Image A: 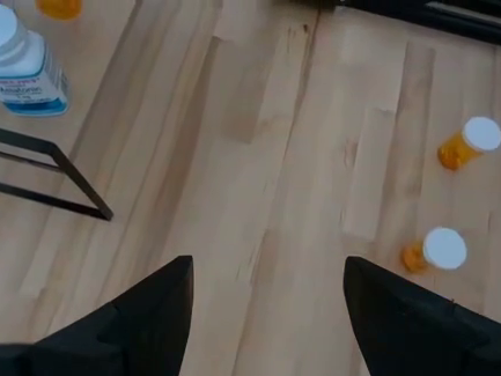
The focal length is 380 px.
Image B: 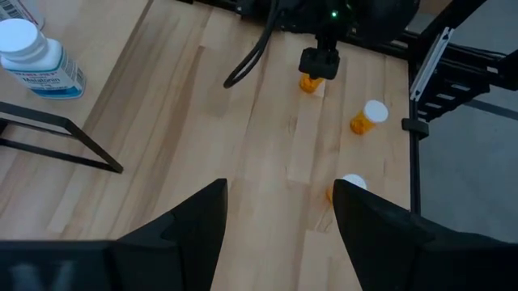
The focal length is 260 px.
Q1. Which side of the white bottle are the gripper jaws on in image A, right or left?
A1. right

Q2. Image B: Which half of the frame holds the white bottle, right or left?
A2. left

